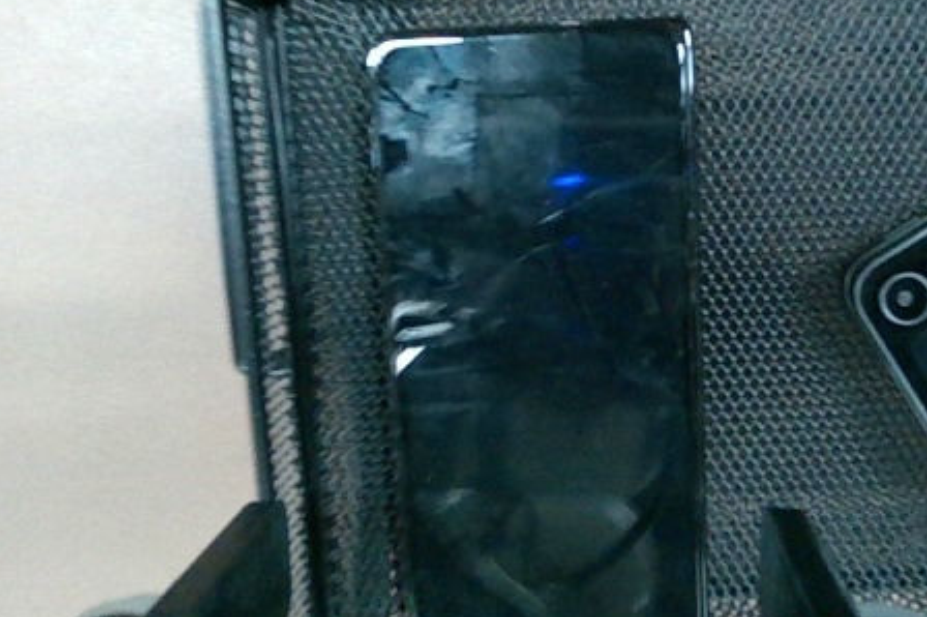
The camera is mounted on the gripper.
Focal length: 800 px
The camera sees the slim black slab at (541,359) at a depth of 19 cm.
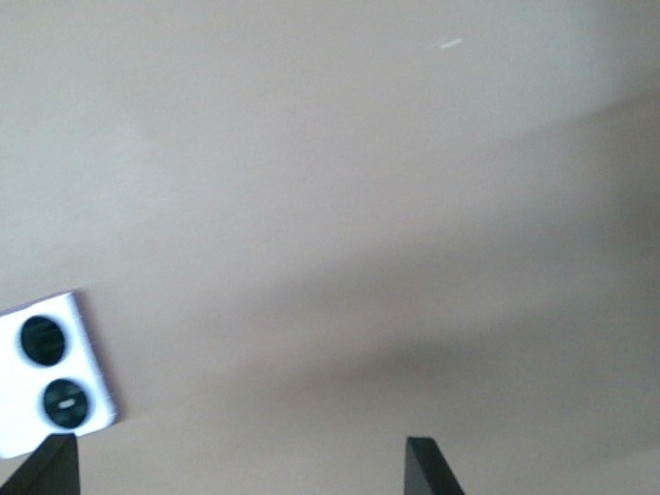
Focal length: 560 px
The camera sees the phone at (33,369) at a depth of 34 cm.
